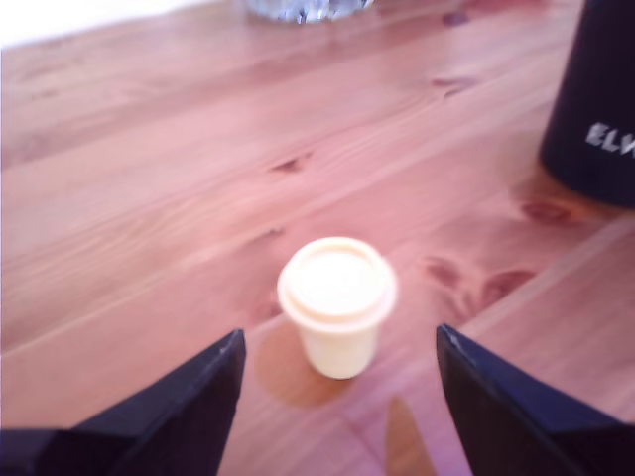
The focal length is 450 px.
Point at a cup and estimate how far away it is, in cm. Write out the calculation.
Position in the image: (335, 285)
Endpoints: (298, 327), (395, 277)
Size in pixels = √((395 - 298)² + (327 - 277)²) = 109 px
Real size ≈ 3.4 cm
Distance = focal length × real size / size in pixels = 450 × 3.4 / 109 = 14.0 cm
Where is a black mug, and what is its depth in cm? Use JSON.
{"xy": [587, 151], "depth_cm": 21.5}
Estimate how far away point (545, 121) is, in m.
0.282
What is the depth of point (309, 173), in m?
0.253
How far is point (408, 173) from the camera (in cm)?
24.9
